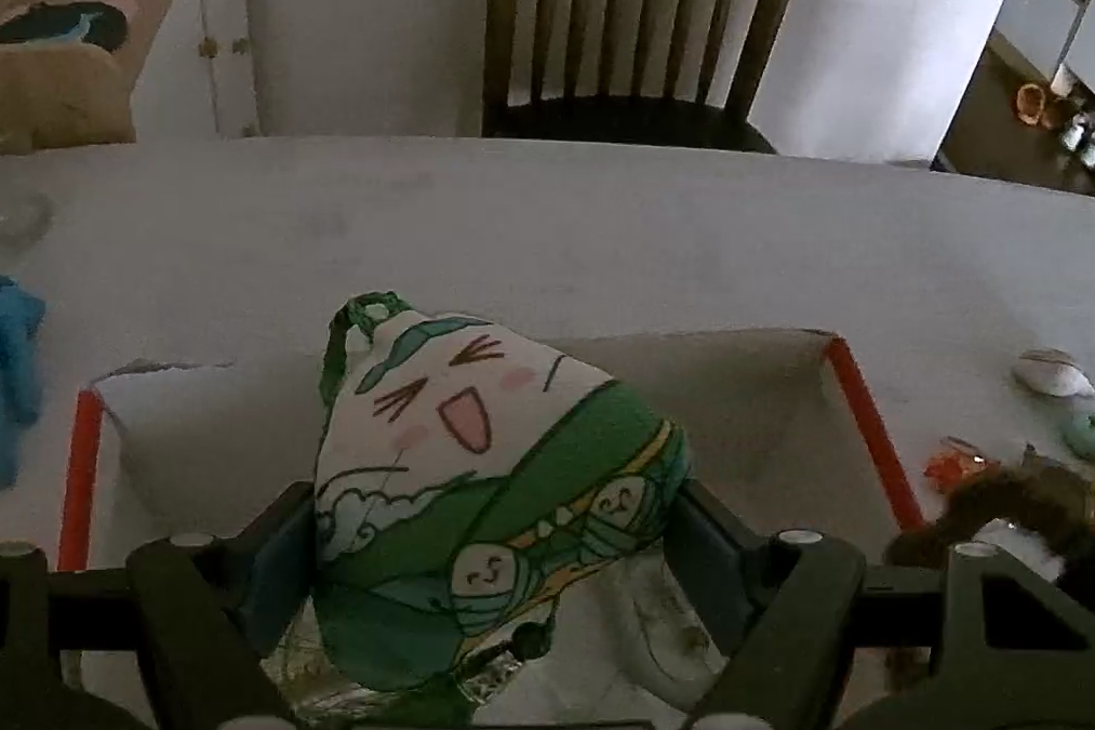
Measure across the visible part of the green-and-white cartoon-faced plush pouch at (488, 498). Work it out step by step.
True size ~ 6.2 cm
Edge pixels: (315, 487), (667, 510)
Size in the image = sqrt((667 - 315)**2 + (510 - 487)**2) = 353 px
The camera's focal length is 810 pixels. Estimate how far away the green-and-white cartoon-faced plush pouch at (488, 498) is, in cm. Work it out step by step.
Depth = focal length * true size / size in the image = 810 * 6.2 / 353 = 14.2 cm
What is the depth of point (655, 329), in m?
0.43
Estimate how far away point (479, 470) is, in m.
0.13
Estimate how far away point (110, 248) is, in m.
0.43
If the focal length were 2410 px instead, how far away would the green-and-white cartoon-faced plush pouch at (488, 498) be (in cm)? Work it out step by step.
Depth = focal length * true size / size in the image = 2410 * 6.2 / 353 = 42.3 cm
